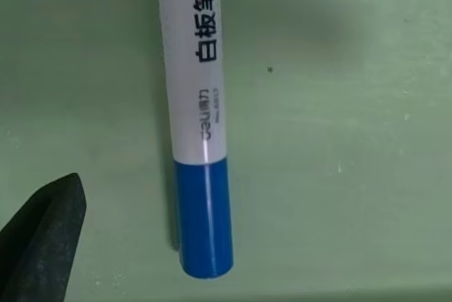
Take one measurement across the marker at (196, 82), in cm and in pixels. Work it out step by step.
Actual span ≈ 1.5 cm
Opposite edges: (166, 85), (222, 80)
Apparent span = √((222 − 166)² + (85 − 80)²) = 56 px
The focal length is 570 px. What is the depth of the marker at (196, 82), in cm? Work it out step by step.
Depth = focal length × actual span ÷ apparent span = 570 × 1.5 ÷ 56 = 15.3 cm
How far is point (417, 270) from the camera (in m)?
0.205
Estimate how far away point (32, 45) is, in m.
0.153
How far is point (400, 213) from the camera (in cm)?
19.4
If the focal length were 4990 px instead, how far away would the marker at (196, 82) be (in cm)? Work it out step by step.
Depth = focal length × actual span ÷ apparent span = 4990 × 1.5 ÷ 56 = 133.7 cm
